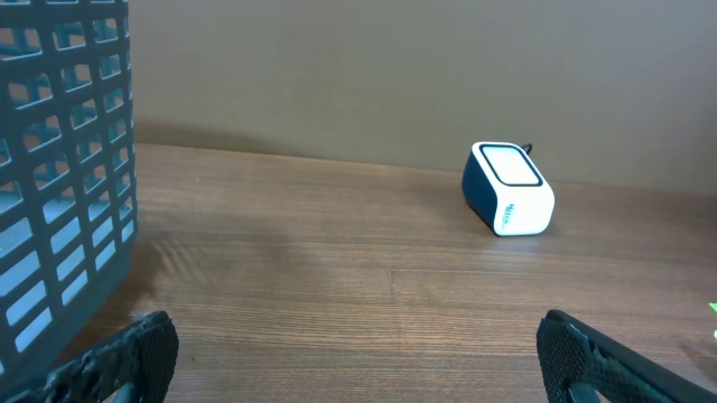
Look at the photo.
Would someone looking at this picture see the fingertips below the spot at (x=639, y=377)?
No.

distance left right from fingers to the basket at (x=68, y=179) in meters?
For the fingers to line up with the basket, the hand should shift 0.176 m left.

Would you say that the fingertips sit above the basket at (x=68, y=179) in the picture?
No.

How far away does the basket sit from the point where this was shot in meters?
The camera depth at the basket is 0.218 m.

